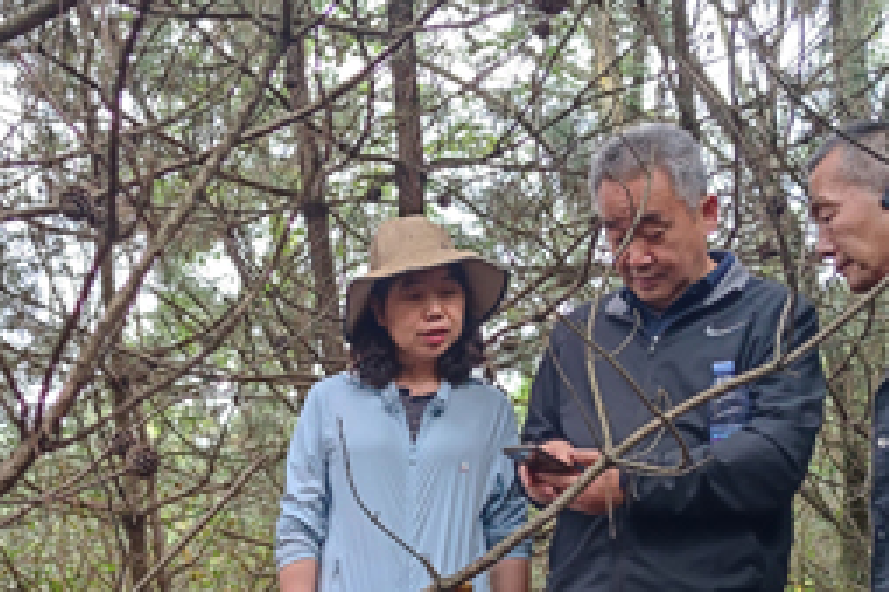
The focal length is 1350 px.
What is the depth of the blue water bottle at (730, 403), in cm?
307.2
